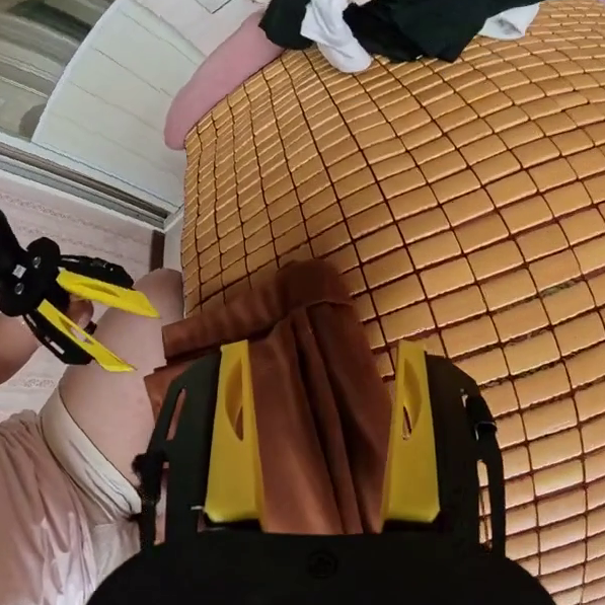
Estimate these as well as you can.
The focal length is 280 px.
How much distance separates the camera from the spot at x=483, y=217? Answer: 7.7 in.
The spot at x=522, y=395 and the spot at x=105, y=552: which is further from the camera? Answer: The spot at x=105, y=552.
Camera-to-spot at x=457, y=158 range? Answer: 8.7 in.
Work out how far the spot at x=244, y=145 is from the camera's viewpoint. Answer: 15.7 in.
